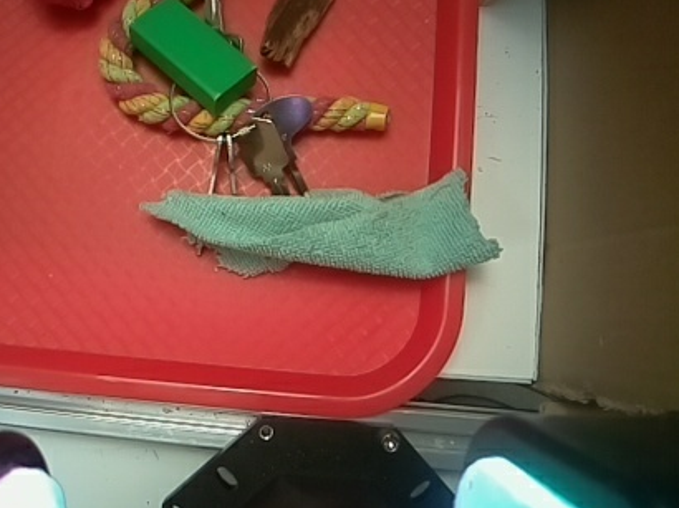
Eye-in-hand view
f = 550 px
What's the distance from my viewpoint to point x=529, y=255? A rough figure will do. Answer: It's about 31 cm away.
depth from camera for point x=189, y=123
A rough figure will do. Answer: 27 cm or so.
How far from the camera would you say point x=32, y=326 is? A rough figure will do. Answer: The depth is 26 cm.
